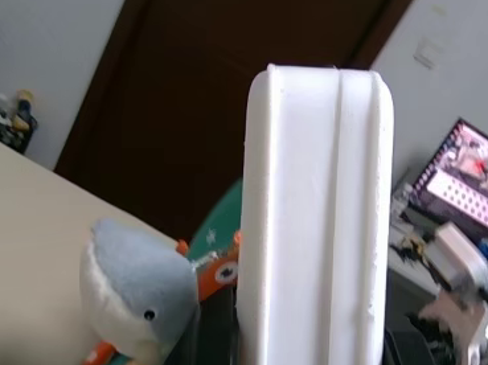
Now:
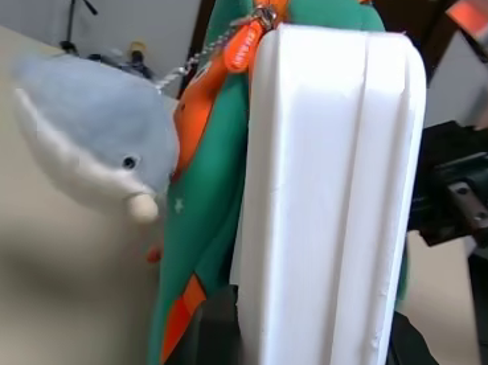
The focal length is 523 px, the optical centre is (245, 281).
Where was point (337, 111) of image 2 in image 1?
moved
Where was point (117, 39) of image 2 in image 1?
[4, 84]
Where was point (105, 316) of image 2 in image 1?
out of view
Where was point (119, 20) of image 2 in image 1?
[10, 67]
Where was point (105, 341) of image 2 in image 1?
out of view
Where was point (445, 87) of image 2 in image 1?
hidden
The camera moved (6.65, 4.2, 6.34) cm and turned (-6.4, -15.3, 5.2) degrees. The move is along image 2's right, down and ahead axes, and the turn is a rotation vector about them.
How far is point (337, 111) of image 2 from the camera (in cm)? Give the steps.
In image 1: it moved, so can't triangulate
Estimated depth: about 8.6 cm
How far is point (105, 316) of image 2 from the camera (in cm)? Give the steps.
In image 1: out of view, so can't triangulate
Estimated depth: about 39.9 cm
